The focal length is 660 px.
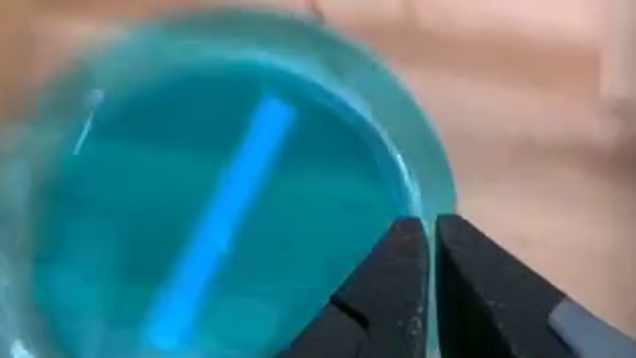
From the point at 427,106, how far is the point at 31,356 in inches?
6.25

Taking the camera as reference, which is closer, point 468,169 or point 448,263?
point 448,263

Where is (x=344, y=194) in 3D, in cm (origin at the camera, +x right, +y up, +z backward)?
(1.0, -0.5, -23.2)

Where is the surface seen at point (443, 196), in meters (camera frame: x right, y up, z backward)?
(0.044, -0.006, -0.228)

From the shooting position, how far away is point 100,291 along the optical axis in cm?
23.4

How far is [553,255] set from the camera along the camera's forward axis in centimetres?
22.2

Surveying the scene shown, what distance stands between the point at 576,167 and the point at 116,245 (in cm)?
16.2

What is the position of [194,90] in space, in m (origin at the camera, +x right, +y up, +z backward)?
(-0.044, 0.032, -0.242)

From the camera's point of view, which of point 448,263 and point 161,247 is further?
point 161,247

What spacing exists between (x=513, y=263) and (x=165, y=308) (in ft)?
0.547

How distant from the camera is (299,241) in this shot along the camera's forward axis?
9.08 inches

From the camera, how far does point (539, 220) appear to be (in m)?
0.224

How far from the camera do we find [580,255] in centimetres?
22.1

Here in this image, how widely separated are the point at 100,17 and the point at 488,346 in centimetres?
22.0

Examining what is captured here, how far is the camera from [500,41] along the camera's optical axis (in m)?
0.236

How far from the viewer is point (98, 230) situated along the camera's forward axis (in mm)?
237

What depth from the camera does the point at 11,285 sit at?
0.237m

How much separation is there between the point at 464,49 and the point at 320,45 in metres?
0.053

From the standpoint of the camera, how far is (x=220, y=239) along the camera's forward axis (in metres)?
0.233

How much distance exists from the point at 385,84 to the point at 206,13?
7.2cm
